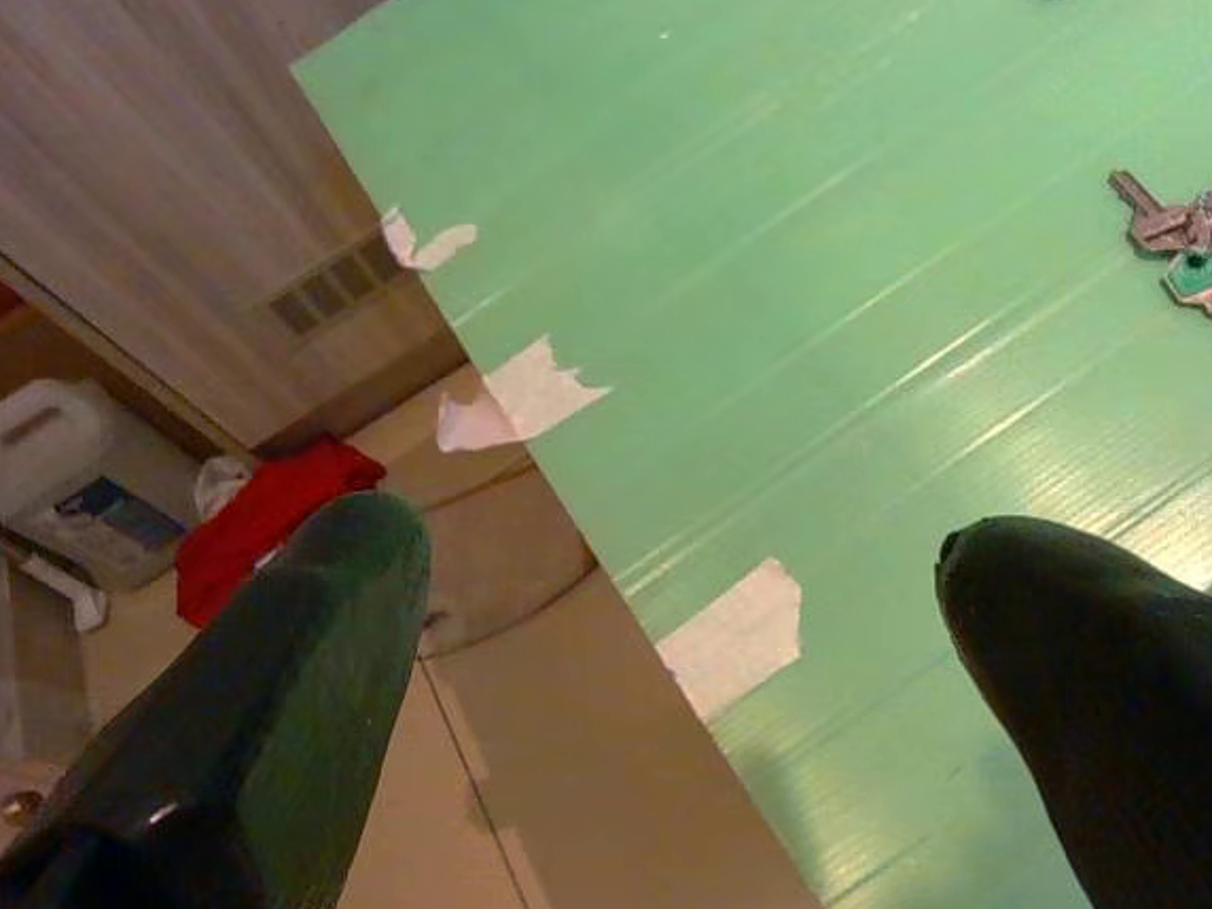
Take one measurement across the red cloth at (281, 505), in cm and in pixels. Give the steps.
True span ≈ 24.1 cm
Opposite edges: (179, 590), (352, 447)
Span in the image = √((352 − 179)² + (590 − 447)²) = 224 px
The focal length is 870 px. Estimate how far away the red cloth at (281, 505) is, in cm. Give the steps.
Depth = focal length × true span / span in the image = 870 × 24.1 / 224 = 93.6 cm
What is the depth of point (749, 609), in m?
0.275
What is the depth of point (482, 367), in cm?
36.9
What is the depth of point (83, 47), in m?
0.661
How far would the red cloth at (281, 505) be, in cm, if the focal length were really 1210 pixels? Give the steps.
Depth = focal length × true span / span in the image = 1210 × 24.1 / 224 = 130.2 cm
